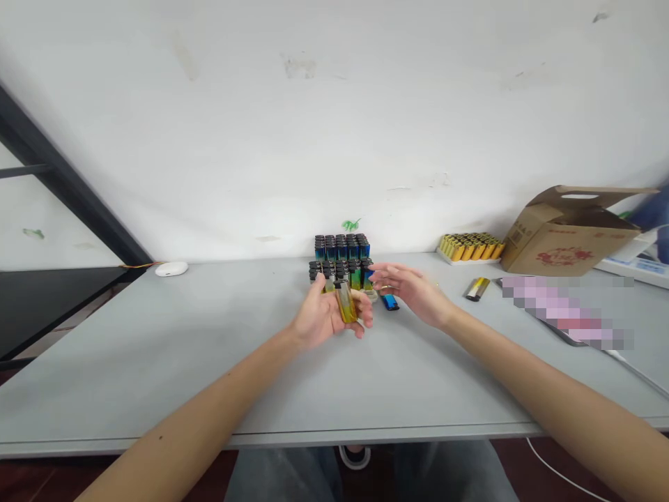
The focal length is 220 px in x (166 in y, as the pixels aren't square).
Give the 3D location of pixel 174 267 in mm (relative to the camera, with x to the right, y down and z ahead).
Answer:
(-365, 49, 503)

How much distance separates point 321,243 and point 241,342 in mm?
270

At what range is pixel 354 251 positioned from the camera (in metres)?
0.467

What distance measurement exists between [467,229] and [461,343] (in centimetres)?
36.9

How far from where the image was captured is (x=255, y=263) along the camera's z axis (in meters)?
0.544

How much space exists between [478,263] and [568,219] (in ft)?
0.616

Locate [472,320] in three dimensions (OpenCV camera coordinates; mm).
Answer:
(164, 110, 264)

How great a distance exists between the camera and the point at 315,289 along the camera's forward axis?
0.273 metres

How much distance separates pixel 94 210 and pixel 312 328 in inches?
21.12

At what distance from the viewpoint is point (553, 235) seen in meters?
0.390

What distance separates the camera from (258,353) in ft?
0.797

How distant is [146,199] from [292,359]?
0.491 m

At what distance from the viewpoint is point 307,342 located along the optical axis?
262mm

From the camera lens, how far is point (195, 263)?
55.2 centimetres

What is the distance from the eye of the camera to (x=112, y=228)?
0.467 metres

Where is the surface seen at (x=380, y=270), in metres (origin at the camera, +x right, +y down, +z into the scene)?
(0.069, 0.039, 0.335)

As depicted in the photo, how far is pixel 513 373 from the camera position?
0.781 ft

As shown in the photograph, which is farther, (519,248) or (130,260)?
(130,260)

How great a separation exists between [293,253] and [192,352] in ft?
1.036
